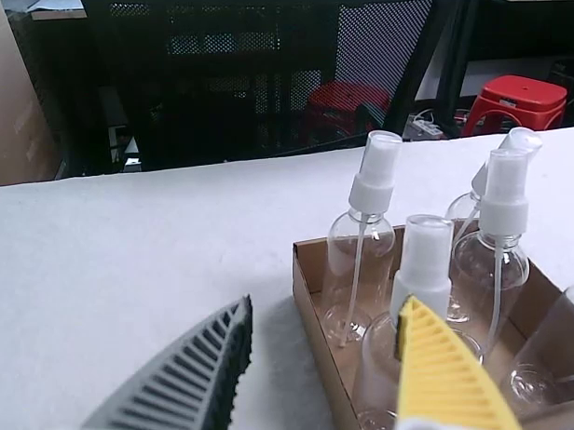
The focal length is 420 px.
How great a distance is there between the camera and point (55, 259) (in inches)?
14.86

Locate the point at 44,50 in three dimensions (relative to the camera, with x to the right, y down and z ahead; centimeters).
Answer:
(-94.2, -63.8, 163.6)

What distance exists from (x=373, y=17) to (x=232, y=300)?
1.445 feet

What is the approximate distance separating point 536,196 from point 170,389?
1.520 feet

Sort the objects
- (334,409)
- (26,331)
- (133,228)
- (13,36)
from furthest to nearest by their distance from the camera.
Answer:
(13,36)
(133,228)
(26,331)
(334,409)

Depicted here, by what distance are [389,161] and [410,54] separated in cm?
47.2

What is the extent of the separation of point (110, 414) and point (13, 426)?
232 millimetres

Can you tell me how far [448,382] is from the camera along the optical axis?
0.09m

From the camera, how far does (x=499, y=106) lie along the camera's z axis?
1.69 meters

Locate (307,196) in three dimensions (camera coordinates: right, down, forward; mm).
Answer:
(22, -20, 457)

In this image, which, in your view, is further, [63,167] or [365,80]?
[63,167]

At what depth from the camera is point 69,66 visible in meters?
1.68

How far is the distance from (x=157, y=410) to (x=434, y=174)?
458mm

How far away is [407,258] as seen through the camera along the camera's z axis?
0.17 metres

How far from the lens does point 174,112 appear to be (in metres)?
0.62

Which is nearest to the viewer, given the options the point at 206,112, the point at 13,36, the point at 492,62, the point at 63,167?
the point at 206,112

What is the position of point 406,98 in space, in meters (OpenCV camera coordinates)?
(0.195, -0.190, 0.689)

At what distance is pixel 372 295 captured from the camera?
291 millimetres

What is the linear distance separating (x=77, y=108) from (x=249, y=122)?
4.732ft

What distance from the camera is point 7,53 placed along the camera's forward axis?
1390 millimetres

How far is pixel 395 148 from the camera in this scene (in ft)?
0.75

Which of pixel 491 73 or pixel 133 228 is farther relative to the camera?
pixel 491 73

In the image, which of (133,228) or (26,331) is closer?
(26,331)
